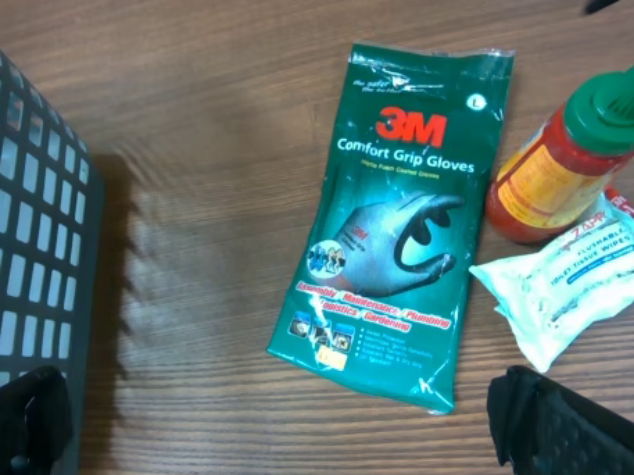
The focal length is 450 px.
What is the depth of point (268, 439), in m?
0.342
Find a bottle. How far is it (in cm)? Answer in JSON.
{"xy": [552, 179], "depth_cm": 26.4}
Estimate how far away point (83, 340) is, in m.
0.376
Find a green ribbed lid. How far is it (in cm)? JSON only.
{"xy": [613, 113], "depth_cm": 21.8}
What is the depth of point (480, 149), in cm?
36.6
